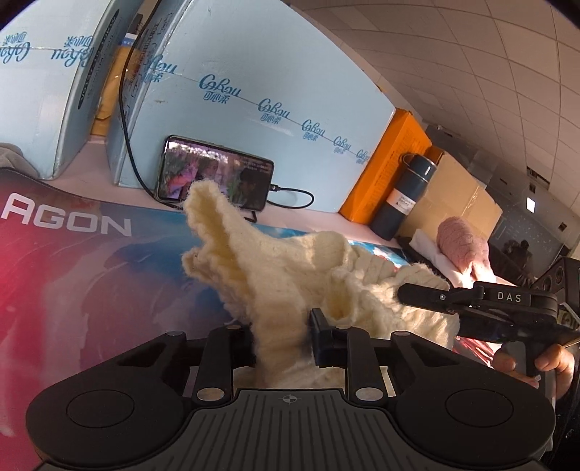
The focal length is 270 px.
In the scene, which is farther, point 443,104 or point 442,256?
point 443,104

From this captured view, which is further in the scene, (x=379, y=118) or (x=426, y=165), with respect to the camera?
(x=426, y=165)

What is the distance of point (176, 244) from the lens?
21.8cm

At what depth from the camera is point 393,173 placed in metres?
0.570

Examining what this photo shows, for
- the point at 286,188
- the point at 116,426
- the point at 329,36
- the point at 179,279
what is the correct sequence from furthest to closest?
the point at 329,36, the point at 286,188, the point at 179,279, the point at 116,426

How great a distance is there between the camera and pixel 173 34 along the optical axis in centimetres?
17.7

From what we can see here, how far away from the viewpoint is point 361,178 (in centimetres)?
54.9

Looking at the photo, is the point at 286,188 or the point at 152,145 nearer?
the point at 152,145

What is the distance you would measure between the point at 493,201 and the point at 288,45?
2.587 ft

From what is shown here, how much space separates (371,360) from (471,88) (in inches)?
155.60

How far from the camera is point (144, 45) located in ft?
0.713

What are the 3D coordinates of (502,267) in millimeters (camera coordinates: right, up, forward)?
(1466, -127, 1467)

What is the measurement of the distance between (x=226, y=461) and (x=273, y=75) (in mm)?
344

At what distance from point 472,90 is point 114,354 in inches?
158.43

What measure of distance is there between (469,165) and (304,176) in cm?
659.3

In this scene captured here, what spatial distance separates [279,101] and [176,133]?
13.6cm

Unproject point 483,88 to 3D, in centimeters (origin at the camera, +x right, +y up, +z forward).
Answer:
(235.0, 197.5, 225.9)

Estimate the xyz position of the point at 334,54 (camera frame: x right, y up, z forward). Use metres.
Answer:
(0.060, 0.273, 0.304)

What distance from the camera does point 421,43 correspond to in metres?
2.222

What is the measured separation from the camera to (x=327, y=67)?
31.3 centimetres

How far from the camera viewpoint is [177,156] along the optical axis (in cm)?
25.9

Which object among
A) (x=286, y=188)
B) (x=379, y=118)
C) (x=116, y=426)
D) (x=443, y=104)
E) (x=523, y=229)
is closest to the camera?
(x=116, y=426)

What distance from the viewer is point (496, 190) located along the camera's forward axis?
5248 millimetres
